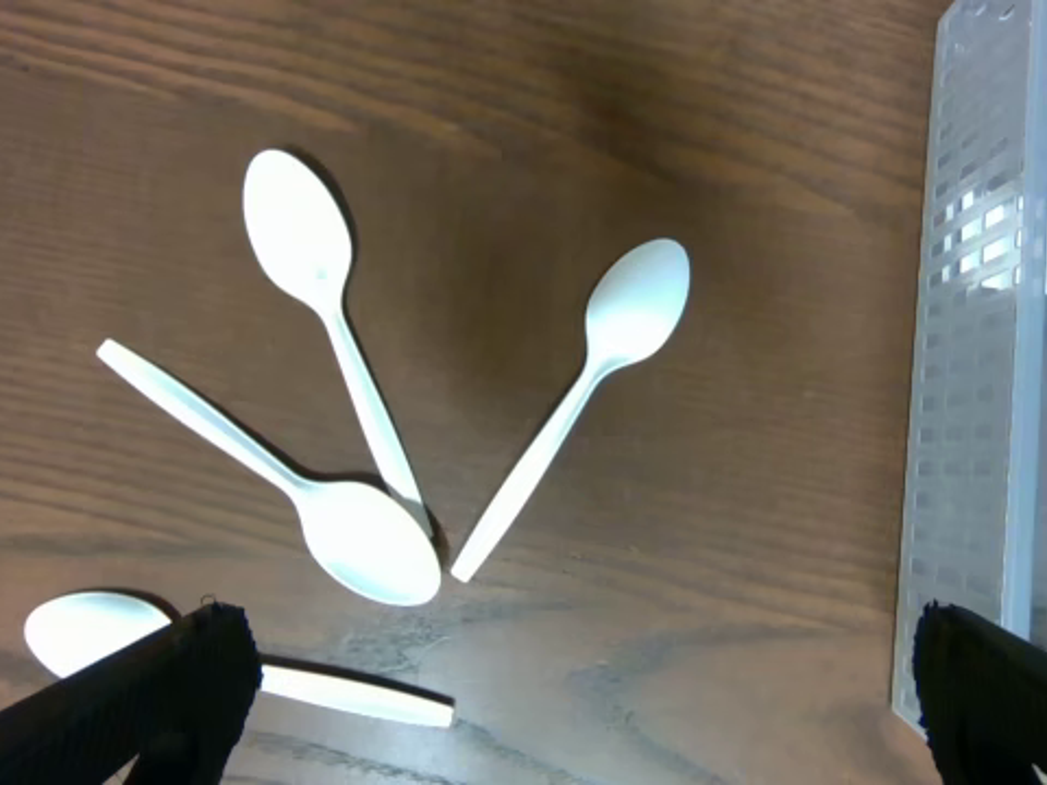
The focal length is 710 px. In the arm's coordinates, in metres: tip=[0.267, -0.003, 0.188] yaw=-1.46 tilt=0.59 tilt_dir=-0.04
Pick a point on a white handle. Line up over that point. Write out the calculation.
White handle: at (175, 400)
Where the gripper would land: (526, 533)
Error right in the picture ≈ -0.143 m
Error up in the picture ≈ 0.052 m
Picture right, in the arm's axes = (cos(yaw), sin(yaw)) = (cos(-1.46), sin(-1.46)) = (0.111, -0.994)
Picture up, in the arm's axes = (-sin(yaw), cos(yaw)) = (0.994, 0.111)
Move = error right × picture right + error up × picture up = -0.143 × (0.111, -0.994) + 0.052 × (0.994, 0.111) = (0.036, 0.148) m
Goal = tip + move = (0.267, -0.003) + (0.036, 0.148) = (0.303, 0.145) m
Length of the move = √(0.036² + 0.148²) = 0.152 m
Lined up to begin with (within 0.02 m)? 0.152 ≥ 0.02, so no
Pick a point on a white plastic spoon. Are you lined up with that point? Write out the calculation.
White plastic spoon: at (638, 304)
Where the gripper would land: (526, 533)
Error right in the picture ≈ 0.046 m
Error up in the picture ≈ 0.097 m
Picture right, in the arm's axes = (cos(yaw), sin(yaw)) = (cos(-1.46), sin(-1.46)) = (0.111, -0.994)
Picture up, in the arm's axes = (-sin(yaw), cos(yaw)) = (0.994, 0.111)
Move = error right × picture right + error up × picture up = 0.046 × (0.111, -0.994) + 0.097 × (0.994, 0.111) = (0.102, -0.035) m
Goal = tip + move = (0.267, -0.003) + (0.102, -0.035) = (0.369, -0.038) m
Length of the move = √(0.102² + (-0.035)²) = 0.108 m
Lined up (within 0.02 m)? 0.108 ≥ 0.02, so no
